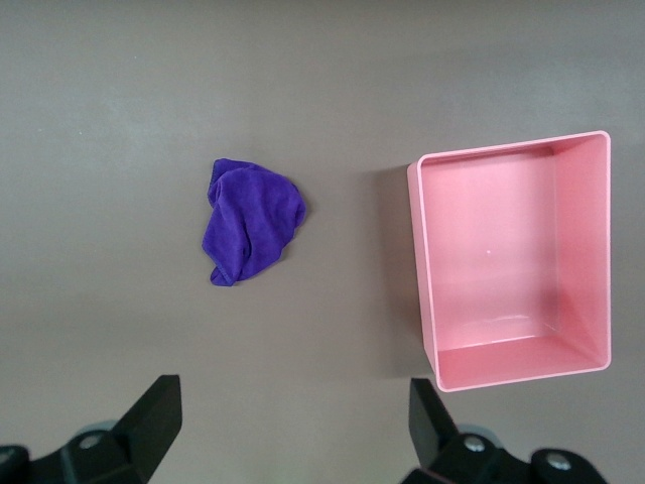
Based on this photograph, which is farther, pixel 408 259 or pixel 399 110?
pixel 408 259

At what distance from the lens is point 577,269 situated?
22.32 inches

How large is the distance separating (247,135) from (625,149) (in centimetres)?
56.2

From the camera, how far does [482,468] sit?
0.09m

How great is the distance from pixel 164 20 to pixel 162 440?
574 mm

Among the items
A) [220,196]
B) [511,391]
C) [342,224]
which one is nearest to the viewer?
[220,196]

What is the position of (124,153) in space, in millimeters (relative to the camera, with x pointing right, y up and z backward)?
(-292, 131, -564)

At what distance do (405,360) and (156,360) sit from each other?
0.40 metres

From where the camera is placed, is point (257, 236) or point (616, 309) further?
point (616, 309)

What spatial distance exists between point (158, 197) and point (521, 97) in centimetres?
55.1

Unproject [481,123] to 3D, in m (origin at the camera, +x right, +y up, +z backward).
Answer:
(0.228, 0.175, -0.567)

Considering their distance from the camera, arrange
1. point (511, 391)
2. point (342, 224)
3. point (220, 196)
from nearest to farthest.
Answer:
point (220, 196) < point (342, 224) < point (511, 391)

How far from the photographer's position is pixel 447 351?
62.0 cm

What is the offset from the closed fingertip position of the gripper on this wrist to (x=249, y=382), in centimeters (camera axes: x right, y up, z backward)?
(-11.2, -16.6, -46.7)

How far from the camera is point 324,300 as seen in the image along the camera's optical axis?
610mm

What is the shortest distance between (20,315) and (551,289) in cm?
83.3

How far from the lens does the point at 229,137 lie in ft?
1.85

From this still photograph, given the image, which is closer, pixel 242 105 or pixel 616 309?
pixel 242 105

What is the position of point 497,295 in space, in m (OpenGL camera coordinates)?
(0.271, -0.082, -0.610)

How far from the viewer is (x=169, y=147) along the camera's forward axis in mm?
565

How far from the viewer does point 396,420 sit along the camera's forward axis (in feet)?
2.13

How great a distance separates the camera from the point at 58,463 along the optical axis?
99 mm

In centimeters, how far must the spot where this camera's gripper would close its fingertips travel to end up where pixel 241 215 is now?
41.8

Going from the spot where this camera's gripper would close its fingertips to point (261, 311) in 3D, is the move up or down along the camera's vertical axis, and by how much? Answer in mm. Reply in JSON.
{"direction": "down", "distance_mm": 46}

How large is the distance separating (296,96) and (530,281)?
17.93 inches

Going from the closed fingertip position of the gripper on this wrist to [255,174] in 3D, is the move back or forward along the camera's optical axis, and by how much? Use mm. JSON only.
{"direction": "forward", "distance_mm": 377}

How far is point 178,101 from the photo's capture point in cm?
55.3
